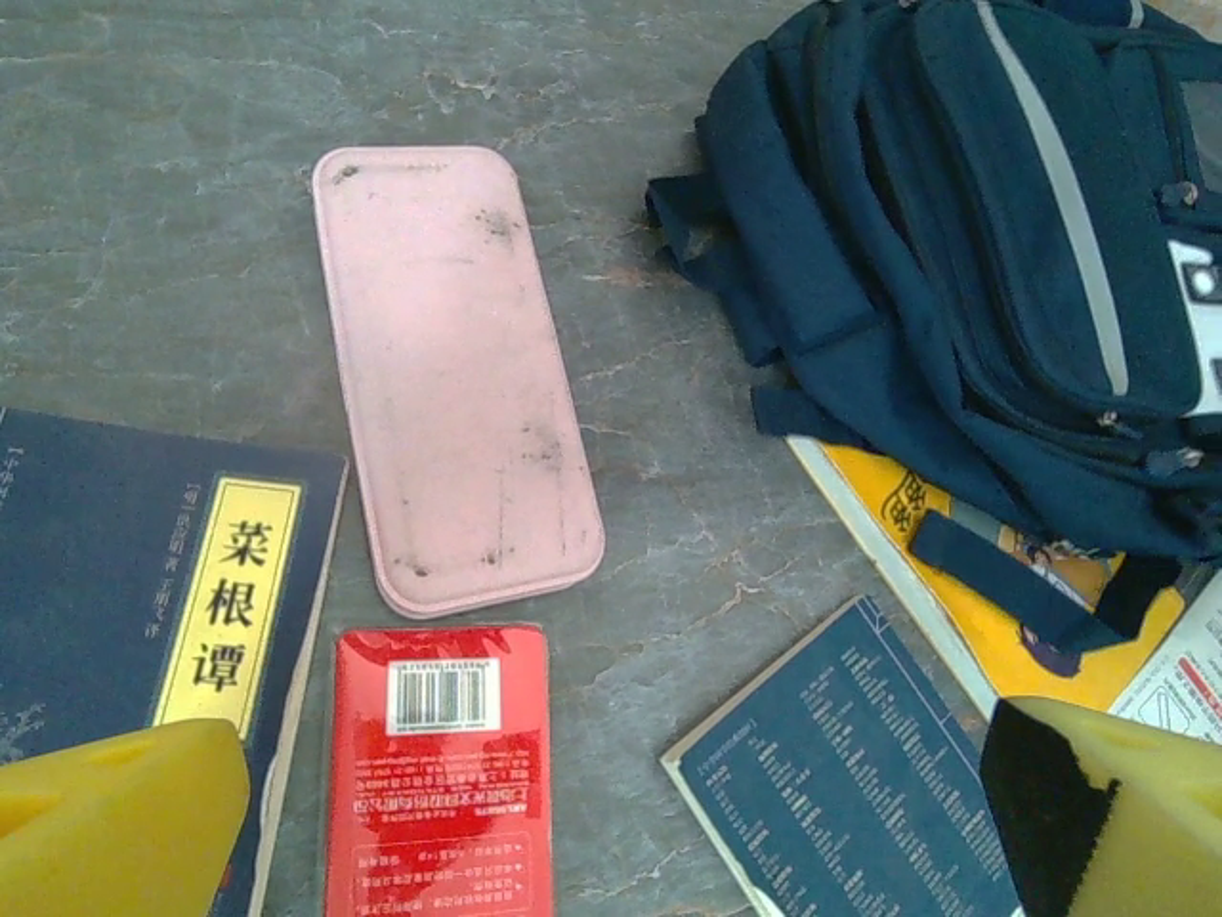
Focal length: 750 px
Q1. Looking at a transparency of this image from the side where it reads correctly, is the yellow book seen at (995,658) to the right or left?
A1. Right

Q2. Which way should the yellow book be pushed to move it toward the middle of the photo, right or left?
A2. Left

